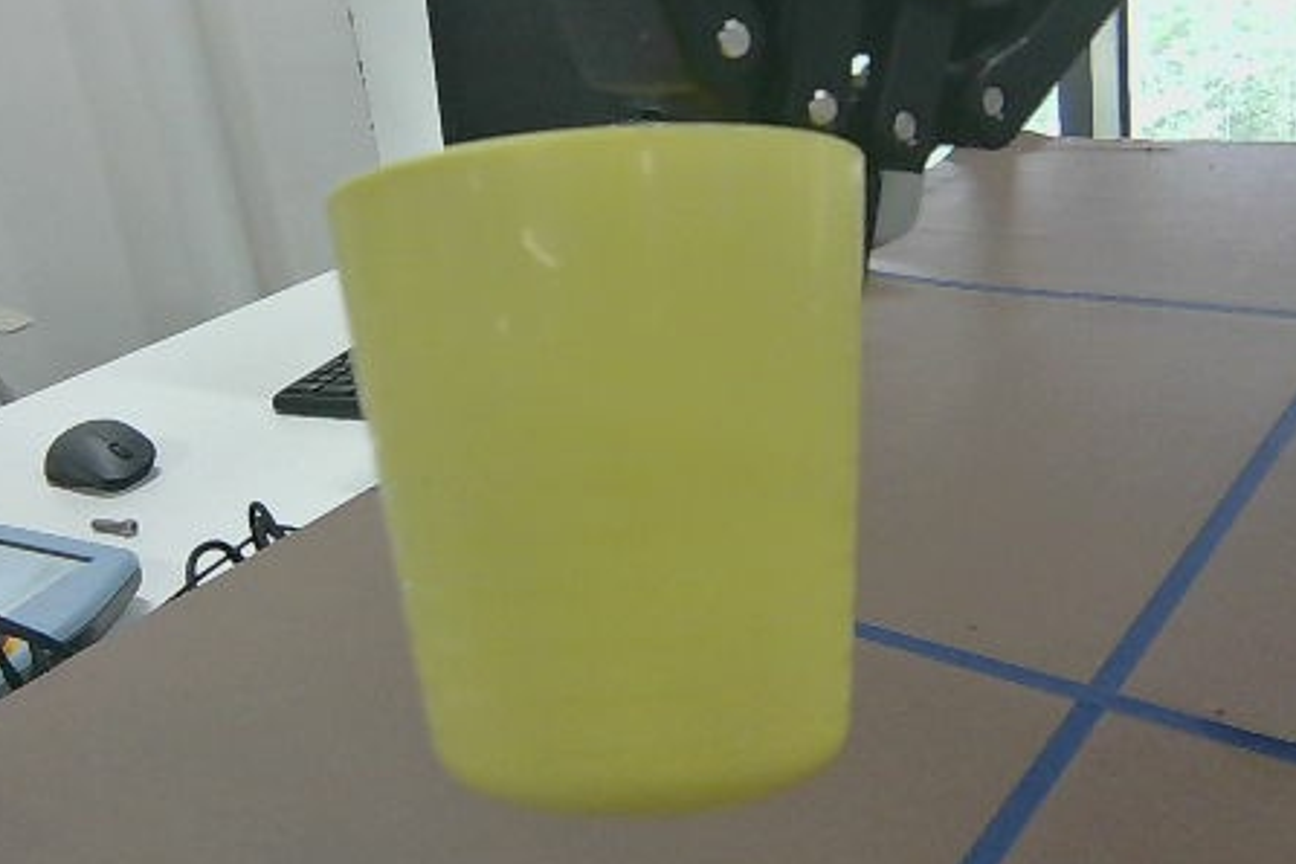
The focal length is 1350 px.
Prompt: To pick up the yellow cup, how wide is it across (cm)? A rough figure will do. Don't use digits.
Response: Six centimetres.

